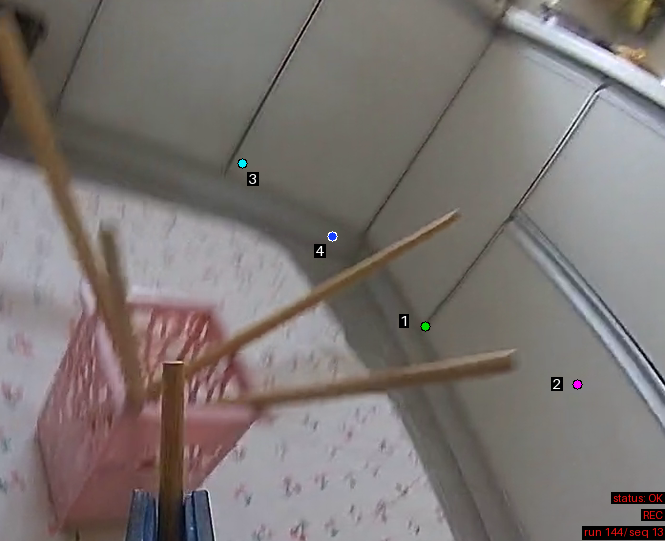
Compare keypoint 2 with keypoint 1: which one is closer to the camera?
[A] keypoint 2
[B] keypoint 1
[A]

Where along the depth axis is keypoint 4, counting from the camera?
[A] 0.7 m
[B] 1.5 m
[B]

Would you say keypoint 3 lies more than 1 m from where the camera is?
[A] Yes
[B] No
[A]

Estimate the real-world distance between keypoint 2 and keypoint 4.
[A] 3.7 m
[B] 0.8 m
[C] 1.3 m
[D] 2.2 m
[B]

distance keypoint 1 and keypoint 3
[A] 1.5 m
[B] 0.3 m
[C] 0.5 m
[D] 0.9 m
[C]

